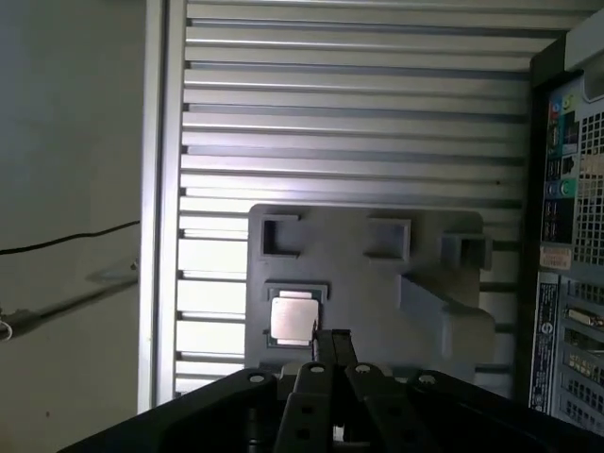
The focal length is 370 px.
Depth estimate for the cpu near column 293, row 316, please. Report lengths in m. 0.334 m
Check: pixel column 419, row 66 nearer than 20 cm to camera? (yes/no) no
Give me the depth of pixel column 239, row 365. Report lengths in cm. 35.8 cm
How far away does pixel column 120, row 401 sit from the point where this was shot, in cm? 120.6 cm
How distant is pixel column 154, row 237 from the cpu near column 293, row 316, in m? 0.152 m
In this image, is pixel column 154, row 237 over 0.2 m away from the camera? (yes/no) yes
